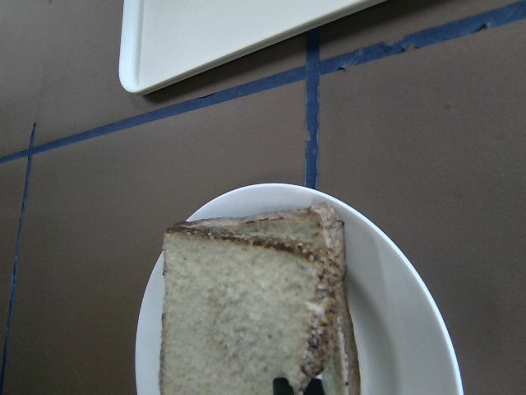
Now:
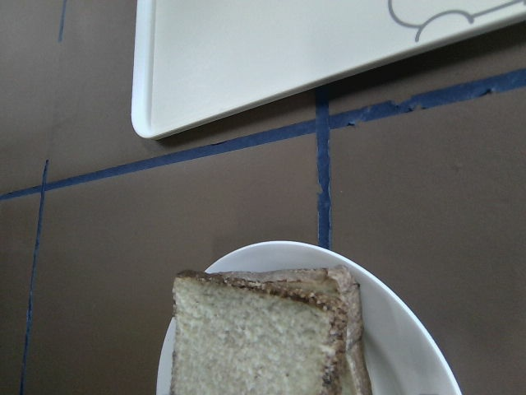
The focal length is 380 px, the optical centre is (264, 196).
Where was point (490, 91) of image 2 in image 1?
[485, 26]
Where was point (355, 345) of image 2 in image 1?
[338, 284]
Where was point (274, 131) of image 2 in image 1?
[264, 80]
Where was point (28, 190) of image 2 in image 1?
[15, 155]
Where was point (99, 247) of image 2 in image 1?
[85, 207]
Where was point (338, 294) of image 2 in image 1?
[321, 228]
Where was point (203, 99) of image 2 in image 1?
[192, 51]
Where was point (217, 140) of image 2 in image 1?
[205, 93]
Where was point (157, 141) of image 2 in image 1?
[144, 96]
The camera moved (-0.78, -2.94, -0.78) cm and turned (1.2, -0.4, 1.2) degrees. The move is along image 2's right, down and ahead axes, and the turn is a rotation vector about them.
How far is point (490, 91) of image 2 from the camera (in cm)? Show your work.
Match in image 1: (485, 26)
Lens distortion: small
With the camera's turn undone = (485, 26) rotated by (-1.2, 0.4, -1.2) degrees = (483, 30)
Shift in y = 30 − 91 = -61 px
Pixels from centre = 30 − 196 = -166 px
Depth = (focal length × move down − pixels from centre × move ahead) ÷ shift = (380 × (-2.94) − (-166) × (-0.78)) ÷ (-61) = (-1117.2 − 129.48) ÷ (-61) = -1246.68 ÷ (-61) = 20.4 cm
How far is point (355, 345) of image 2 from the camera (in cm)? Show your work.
Match in image 1: (338, 284)
Lens distortion: small
With the camera's turn undone = (338, 284) rotated by (-1.2, 0.4, -1.2) degrees = (343, 291)
Shift in y = 291 − 345 = -54 px
Pixels from centre = 291 − 196 = 95 px
Depth = (focal length × move down − pixels from centre × move ahead) ÷ shift = (380 × (-2.94) − 95 × (-0.78)) ÷ (-54) = (-1117.2 − (-74.1)) ÷ (-54) = -1043.1 ÷ (-54) = 19.3 cm
